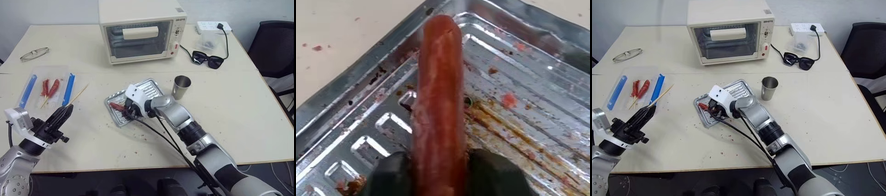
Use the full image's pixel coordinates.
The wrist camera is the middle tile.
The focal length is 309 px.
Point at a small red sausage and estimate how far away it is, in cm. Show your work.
Location: (438, 127)
Edge pixels: (410, 154), (467, 157)
Span in pixels = sqrt((467 - 410)**2 + (157 - 154)**2) = 57 px
Physical span ~ 1.7 cm
Depth = focal length * physical span / span in pixels = 309 * 1.7 / 57 = 9.2 cm
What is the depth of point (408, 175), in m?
0.09
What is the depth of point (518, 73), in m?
0.13
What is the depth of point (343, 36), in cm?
15.0
